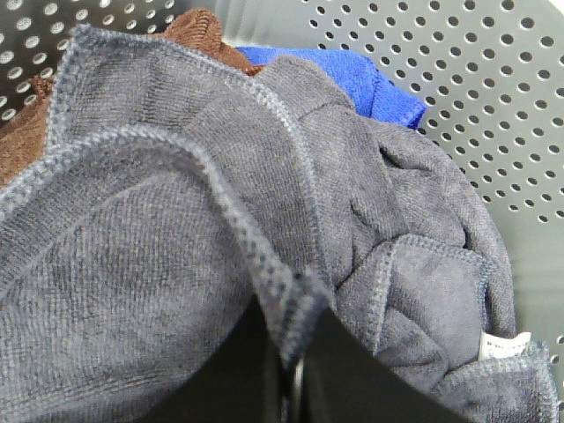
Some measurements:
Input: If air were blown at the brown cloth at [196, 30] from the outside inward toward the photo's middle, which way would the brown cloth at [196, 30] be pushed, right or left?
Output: Right.
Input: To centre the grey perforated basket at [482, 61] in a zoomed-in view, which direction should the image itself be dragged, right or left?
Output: Left.
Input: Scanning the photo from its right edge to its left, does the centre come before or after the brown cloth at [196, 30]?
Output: Before.
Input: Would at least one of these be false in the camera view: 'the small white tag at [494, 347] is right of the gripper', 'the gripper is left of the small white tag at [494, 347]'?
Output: No.
